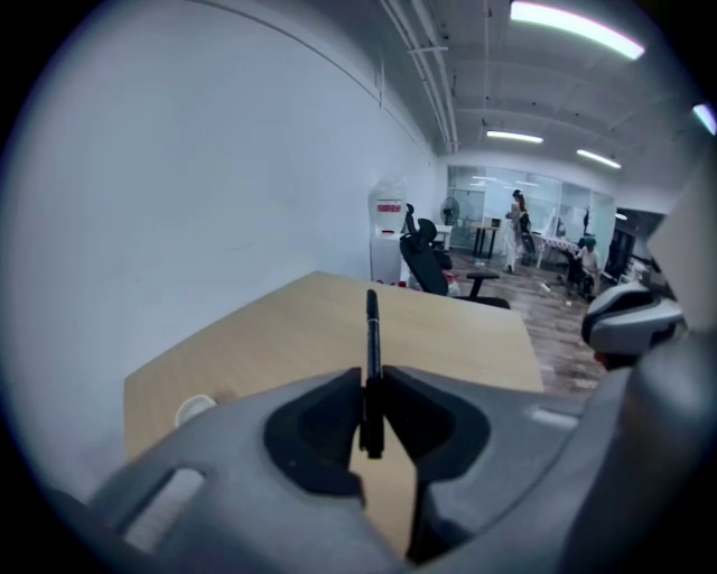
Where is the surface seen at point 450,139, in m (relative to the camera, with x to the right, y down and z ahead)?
(1.859, -3.176, 2.763)

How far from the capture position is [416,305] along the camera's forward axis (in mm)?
596

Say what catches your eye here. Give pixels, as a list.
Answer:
- marker (371,359)

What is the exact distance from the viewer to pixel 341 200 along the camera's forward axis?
40.15 inches

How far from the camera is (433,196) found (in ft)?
11.780

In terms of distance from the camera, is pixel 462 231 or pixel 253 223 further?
pixel 462 231

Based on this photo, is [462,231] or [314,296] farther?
[462,231]

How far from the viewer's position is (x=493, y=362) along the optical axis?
13.56 inches

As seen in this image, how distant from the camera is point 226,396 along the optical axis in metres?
0.273

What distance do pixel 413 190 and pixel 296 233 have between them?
7.147ft

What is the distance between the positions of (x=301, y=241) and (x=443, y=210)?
4288 millimetres

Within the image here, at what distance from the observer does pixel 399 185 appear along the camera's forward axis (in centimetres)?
119.3

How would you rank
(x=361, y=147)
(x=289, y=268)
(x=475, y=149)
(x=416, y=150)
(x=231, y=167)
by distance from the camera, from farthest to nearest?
(x=475, y=149) → (x=416, y=150) → (x=361, y=147) → (x=289, y=268) → (x=231, y=167)

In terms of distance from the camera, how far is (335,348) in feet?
1.398

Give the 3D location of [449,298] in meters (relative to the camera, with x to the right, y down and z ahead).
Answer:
(0.331, 0.051, 0.623)

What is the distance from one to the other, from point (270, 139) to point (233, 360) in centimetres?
84.6

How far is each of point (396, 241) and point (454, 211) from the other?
3.605m

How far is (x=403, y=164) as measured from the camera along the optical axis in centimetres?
182.0
